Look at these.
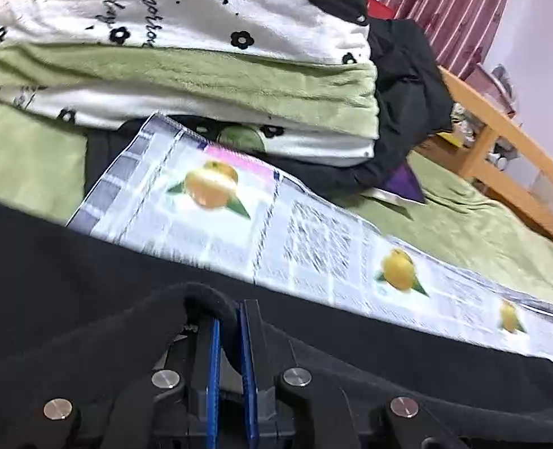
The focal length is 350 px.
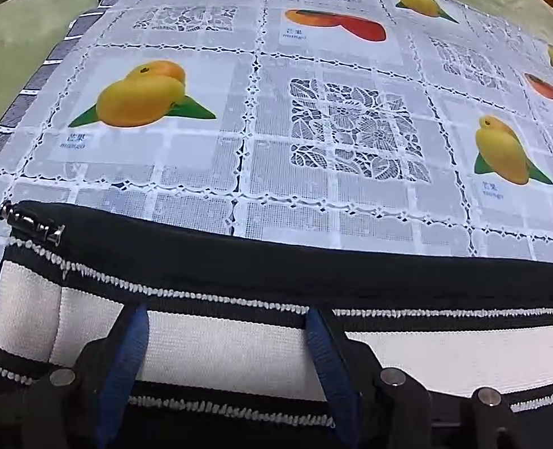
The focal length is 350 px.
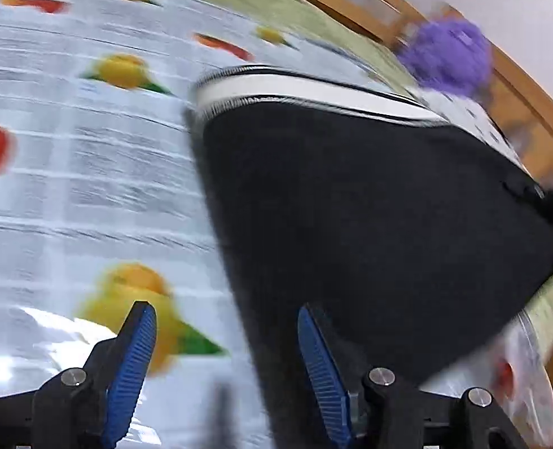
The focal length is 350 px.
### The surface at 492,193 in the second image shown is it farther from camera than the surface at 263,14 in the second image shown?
No

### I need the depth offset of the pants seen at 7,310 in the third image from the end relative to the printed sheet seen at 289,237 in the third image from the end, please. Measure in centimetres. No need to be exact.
About -19 cm

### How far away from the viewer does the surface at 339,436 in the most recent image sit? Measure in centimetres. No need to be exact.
About 7 cm

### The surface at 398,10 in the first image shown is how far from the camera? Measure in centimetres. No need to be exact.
About 175 cm

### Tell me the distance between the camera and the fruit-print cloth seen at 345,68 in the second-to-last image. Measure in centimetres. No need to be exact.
About 22 cm

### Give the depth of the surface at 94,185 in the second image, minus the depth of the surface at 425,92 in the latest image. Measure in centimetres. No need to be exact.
-89 cm

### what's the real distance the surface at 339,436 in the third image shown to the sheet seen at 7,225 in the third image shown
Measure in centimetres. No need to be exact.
About 18 cm

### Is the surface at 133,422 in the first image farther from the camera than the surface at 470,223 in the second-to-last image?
No

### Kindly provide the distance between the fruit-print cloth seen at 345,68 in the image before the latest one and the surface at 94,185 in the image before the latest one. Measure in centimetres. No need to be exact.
About 18 cm

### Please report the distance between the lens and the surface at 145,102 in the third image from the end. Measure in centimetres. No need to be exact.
About 36 cm

